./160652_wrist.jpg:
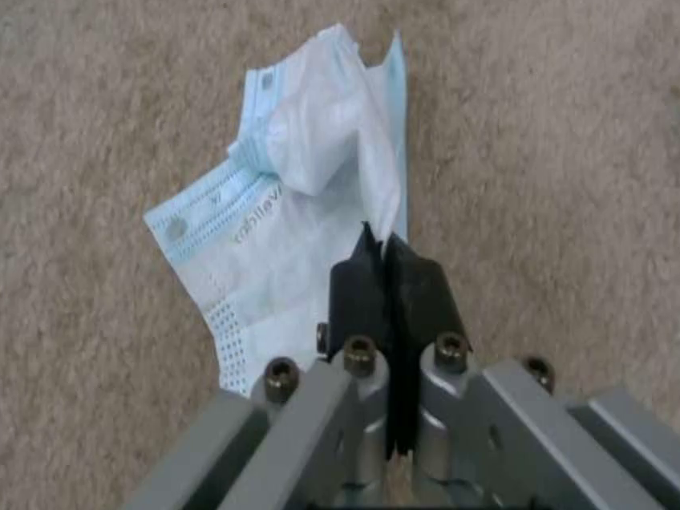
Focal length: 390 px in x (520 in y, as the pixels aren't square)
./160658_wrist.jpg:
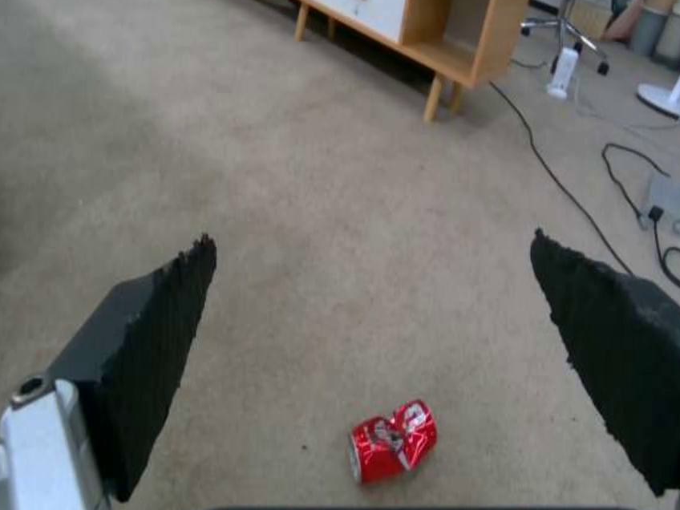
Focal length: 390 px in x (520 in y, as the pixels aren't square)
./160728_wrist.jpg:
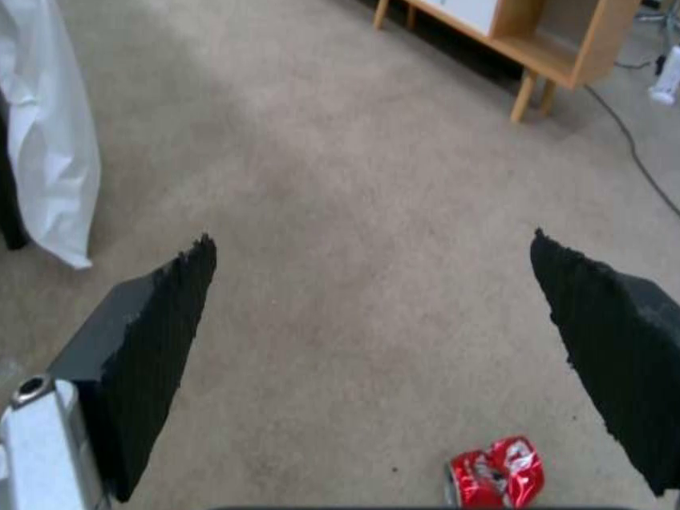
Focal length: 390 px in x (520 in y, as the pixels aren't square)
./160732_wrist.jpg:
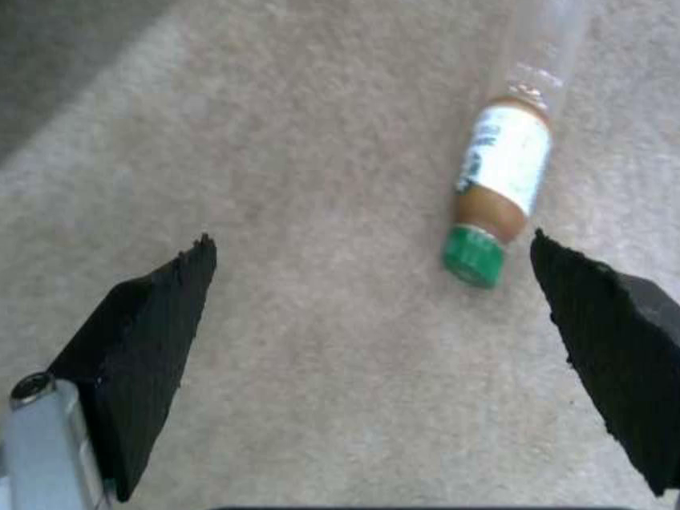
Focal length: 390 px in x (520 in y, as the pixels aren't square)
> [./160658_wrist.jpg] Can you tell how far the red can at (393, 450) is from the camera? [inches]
20.9 inches
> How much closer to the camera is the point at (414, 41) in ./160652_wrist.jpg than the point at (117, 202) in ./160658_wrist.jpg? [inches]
25.6 inches
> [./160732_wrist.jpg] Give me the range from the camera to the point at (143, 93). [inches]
13.8 inches
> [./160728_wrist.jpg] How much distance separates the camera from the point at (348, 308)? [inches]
27.0 inches
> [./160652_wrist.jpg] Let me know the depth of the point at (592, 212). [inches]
6.0 inches
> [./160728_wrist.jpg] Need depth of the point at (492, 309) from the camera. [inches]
28.9 inches
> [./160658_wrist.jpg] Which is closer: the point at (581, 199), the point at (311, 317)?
The point at (311, 317)
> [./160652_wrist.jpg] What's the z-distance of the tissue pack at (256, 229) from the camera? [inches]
5.8 inches
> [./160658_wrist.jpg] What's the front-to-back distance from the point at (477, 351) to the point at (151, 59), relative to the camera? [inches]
23.5 inches
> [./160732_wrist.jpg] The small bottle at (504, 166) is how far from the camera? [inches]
10.1 inches
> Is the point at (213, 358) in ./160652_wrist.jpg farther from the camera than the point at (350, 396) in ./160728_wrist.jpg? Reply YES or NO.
NO
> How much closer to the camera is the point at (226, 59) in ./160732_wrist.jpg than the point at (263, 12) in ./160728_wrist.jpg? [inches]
48.7 inches
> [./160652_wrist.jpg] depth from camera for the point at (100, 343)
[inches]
5.6 inches
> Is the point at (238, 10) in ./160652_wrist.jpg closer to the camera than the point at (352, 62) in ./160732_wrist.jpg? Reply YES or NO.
YES
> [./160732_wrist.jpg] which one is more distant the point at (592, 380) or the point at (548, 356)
The point at (548, 356)
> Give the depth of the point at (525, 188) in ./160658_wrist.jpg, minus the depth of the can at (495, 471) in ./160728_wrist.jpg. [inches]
26.9 inches
